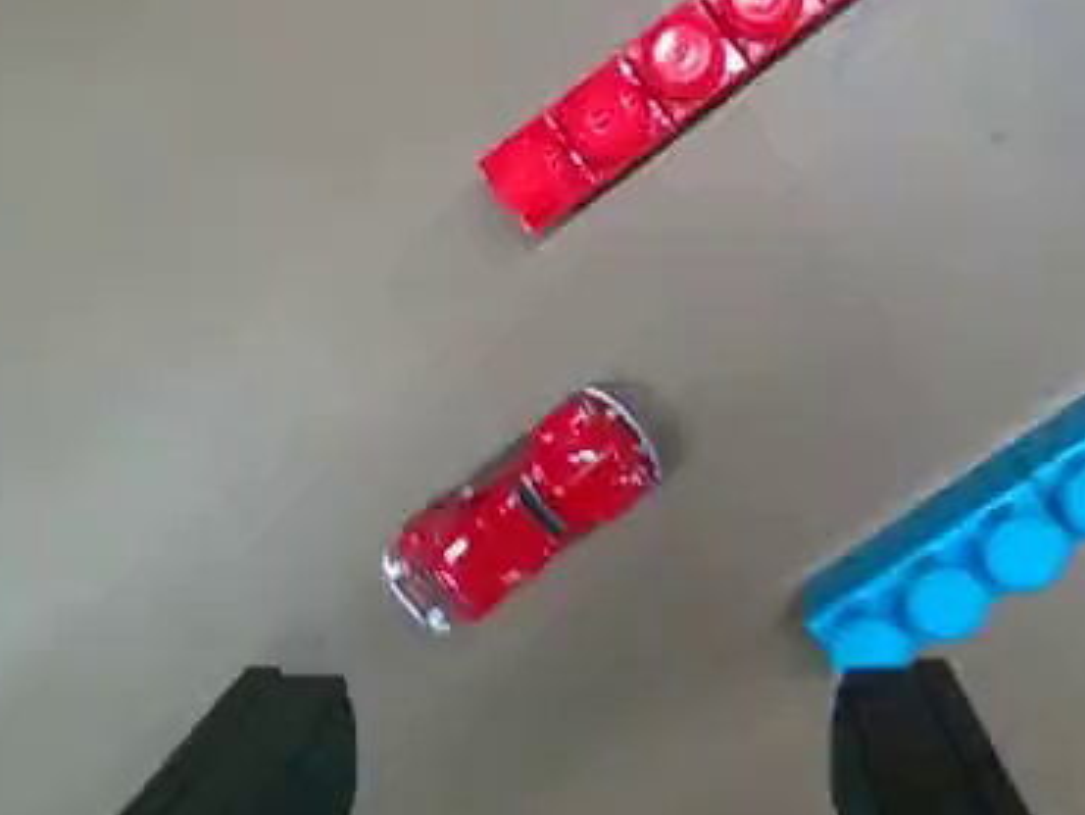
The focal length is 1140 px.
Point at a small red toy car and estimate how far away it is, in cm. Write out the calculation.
Location: (580, 469)
Edges: (486, 468), (554, 556)
Size in the image = √((554 − 486)² + (556 − 468)²) = 111 px
True size ≈ 4.1 cm
Distance = focal length × true size / size in the image = 1140 × 4.1 / 111 = 42.1 cm
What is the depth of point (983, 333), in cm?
41.8
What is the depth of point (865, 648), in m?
0.390
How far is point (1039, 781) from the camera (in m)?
0.449
